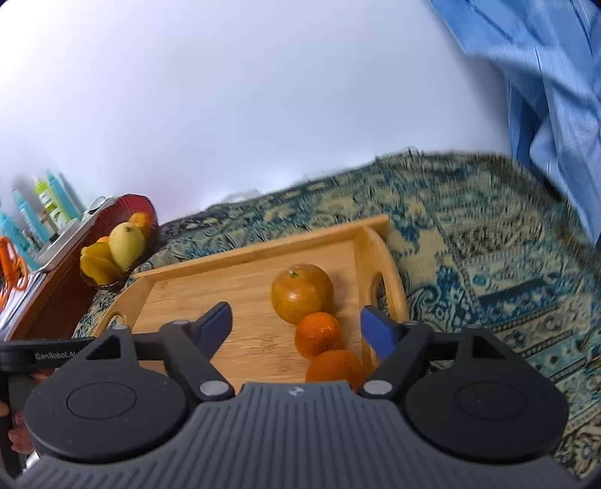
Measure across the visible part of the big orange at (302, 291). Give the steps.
True size ≈ 5.4 cm
Edge pixels: (270, 303), (332, 282)
Size in pixels = √((332 − 270)² + (303 − 282)²) = 65 px
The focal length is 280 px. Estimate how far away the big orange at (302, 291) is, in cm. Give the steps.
Depth = focal length × true size / size in pixels = 280 × 5.4 / 65 = 23.3 cm
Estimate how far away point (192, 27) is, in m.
0.417
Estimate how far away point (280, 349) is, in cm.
23.0
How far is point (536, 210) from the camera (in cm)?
24.6
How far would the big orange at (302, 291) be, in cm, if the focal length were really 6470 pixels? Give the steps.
Depth = focal length × true size / size in pixels = 6470 × 5.4 / 65 = 537.5 cm
